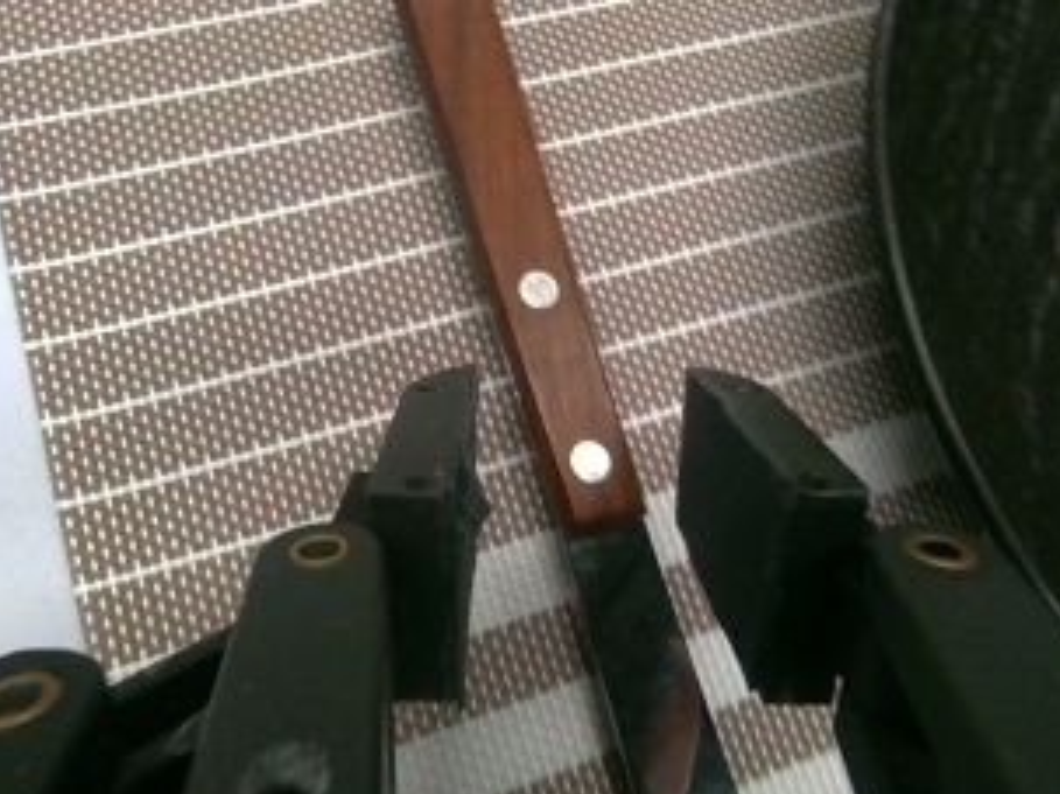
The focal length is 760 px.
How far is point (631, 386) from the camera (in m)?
0.124
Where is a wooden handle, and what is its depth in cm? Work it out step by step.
Pixel: (456, 33)
Edge pixels: (484, 269), (564, 244)
Size in the image = √((564 − 484)² + (269 − 244)²) = 84 px
True size ≈ 1.3 cm
Distance from the camera = focal length × true size / size in the image = 760 × 1.3 / 84 = 11.8 cm
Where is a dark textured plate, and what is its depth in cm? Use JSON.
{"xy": [1058, 113], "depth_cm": 12.8}
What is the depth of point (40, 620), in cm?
10.9
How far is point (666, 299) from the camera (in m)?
0.128
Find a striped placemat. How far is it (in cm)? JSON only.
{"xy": [250, 288], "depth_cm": 12.2}
